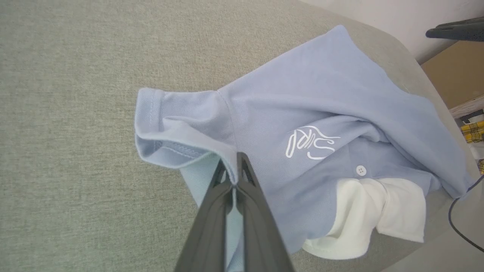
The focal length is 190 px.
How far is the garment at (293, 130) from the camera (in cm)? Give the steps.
Actual size ≈ 18.9 cm
Edge pixels: (271, 60), (326, 234)
Size in the image = sqrt((326 - 271)^2 + (234 - 60)^2) = 182 px
Distance from the camera = focal length * actual size / size in the image = 190 * 18.9 / 182 = 19.7 cm
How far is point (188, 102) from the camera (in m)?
0.17
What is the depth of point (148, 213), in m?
0.14
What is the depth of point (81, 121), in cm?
14.1
